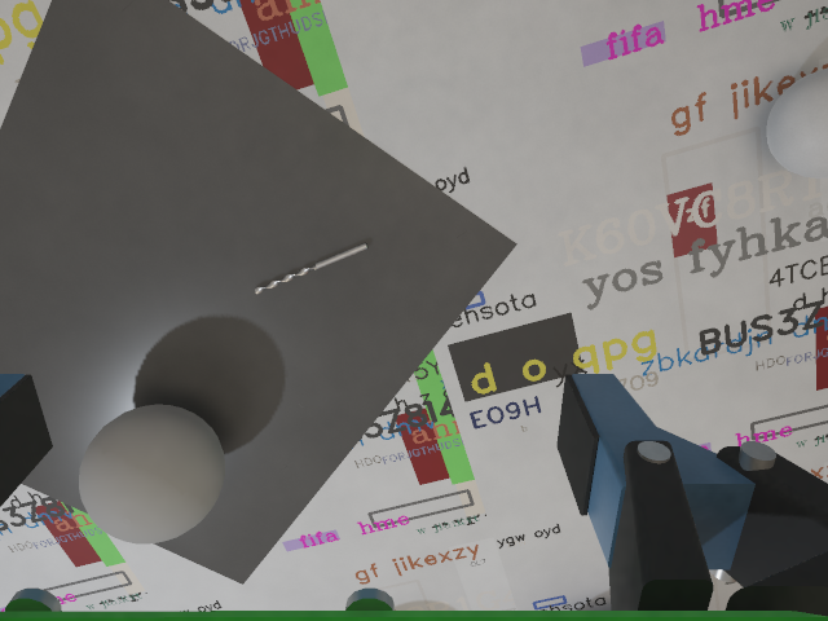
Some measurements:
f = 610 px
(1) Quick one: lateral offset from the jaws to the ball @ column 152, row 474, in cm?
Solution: Approximately 9.6cm to the left.
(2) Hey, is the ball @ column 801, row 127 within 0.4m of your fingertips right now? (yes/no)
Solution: yes
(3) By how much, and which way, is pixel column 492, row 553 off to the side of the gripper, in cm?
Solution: It's 7.0cm to the right.
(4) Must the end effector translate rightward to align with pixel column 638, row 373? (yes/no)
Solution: yes
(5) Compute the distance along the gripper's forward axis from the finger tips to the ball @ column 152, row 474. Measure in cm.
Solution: 11.9cm in the pointing direction.
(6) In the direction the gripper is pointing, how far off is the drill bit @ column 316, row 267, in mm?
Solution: Around 174mm forward.
